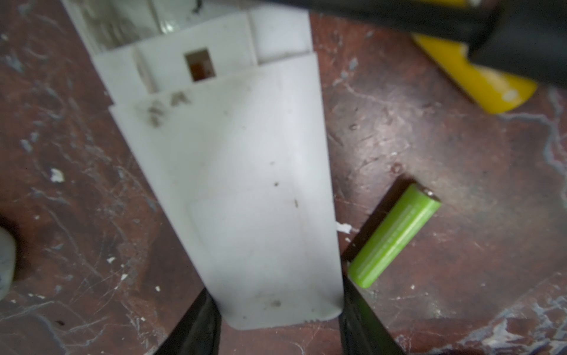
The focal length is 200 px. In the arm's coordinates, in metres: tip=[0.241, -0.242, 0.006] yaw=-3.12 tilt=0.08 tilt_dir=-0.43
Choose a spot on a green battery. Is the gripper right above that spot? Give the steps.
Green battery: pixel (418, 203)
Where the gripper would land: (280, 292)
Offset right in the picture ≈ 0.045 m
Offset up in the picture ≈ 0.051 m
Picture right, in the arm's axes = (cos(yaw), sin(yaw)) = (cos(-3.12), sin(-3.12)) = (-1.000, -0.022)
Picture up, in the arm's axes = (-sin(yaw), cos(yaw)) = (0.022, -1.000)
Move = offset right × picture right + offset up × picture up = 0.045 × (-1.000, -0.022) + 0.051 × (0.022, -1.000) = (-0.044, -0.052) m
Goal = tip + move = (0.241, -0.242) + (-0.044, -0.052) = (0.197, -0.294) m
Distance to move = √((-0.044)² + (-0.052)²) = 0.068 m
Lined up (within 0.02 m)? 0.068 ≥ 0.02, so no
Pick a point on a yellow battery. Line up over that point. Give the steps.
Yellow battery: pixel (499, 90)
Where the gripper would land: (280, 292)
Offset right in the picture ≈ 0.057 m
Offset up in the picture ≈ 0.083 m
Picture right, in the arm's axes = (cos(yaw), sin(yaw)) = (cos(-3.12), sin(-3.12)) = (-1.000, -0.022)
Picture up, in the arm's axes = (-sin(yaw), cos(yaw)) = (0.022, -1.000)
Move = offset right × picture right + offset up × picture up = 0.057 × (-1.000, -0.022) + 0.083 × (0.022, -1.000) = (-0.055, -0.084) m
Goal = tip + move = (0.241, -0.242) + (-0.055, -0.084) = (0.186, -0.326) m
Distance to move = √((-0.055)² + (-0.084)²) = 0.100 m
Already lined up (within 0.02 m)? 0.100 ≥ 0.02, so no
